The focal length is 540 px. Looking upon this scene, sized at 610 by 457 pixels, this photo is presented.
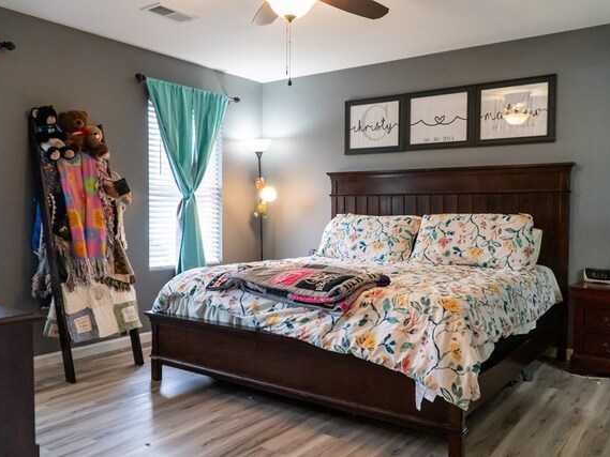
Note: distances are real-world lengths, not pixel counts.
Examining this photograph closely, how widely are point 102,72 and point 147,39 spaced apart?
0.43 metres

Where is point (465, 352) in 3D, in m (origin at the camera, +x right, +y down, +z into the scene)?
(0.69, 0.53, 2.33)

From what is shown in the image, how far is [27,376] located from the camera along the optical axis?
65.3 inches

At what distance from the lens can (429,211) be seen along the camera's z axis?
462cm

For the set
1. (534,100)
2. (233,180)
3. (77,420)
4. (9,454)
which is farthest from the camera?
(233,180)

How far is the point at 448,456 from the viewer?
243 cm

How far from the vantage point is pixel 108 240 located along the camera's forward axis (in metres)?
3.96

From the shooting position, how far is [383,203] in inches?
192

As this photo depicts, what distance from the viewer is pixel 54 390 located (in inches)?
133

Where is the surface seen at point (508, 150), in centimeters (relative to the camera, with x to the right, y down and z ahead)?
(162, -62, 436)

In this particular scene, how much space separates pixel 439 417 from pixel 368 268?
1.35 meters

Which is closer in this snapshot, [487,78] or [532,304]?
[532,304]

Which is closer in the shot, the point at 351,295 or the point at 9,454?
the point at 9,454

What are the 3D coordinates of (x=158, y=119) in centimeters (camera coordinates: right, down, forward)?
(-123, -91, 453)

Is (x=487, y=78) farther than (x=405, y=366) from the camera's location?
Yes

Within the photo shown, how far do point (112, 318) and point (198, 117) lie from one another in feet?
6.53

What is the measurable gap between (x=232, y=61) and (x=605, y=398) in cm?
385

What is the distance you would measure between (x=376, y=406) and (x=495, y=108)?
9.14 feet

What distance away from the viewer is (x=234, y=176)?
17.9ft

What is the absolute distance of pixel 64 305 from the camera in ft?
11.9

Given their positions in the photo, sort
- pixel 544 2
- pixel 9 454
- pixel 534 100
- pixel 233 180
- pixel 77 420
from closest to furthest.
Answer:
pixel 9 454, pixel 77 420, pixel 544 2, pixel 534 100, pixel 233 180

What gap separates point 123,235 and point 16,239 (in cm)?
74

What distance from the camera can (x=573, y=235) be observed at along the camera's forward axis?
4.11 m
